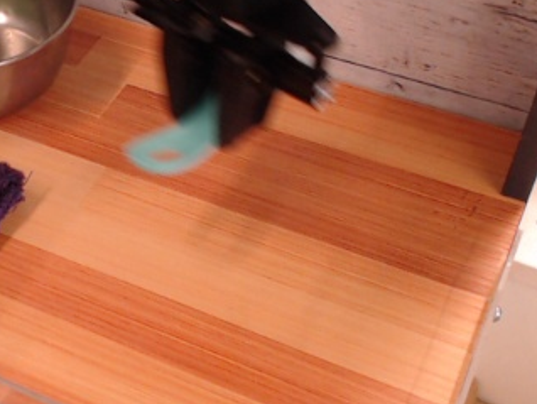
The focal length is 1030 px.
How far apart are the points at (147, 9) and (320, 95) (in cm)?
8.9
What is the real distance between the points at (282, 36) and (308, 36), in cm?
1.0
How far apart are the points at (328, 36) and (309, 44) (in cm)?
0.9
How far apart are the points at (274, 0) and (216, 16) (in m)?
0.024
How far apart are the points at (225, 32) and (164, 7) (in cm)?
3.1
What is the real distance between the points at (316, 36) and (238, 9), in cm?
3.2
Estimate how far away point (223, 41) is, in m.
0.421
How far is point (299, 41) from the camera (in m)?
0.388
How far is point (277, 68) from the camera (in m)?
0.406
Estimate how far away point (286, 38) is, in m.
0.391
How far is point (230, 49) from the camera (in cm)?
42.0
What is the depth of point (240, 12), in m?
0.398
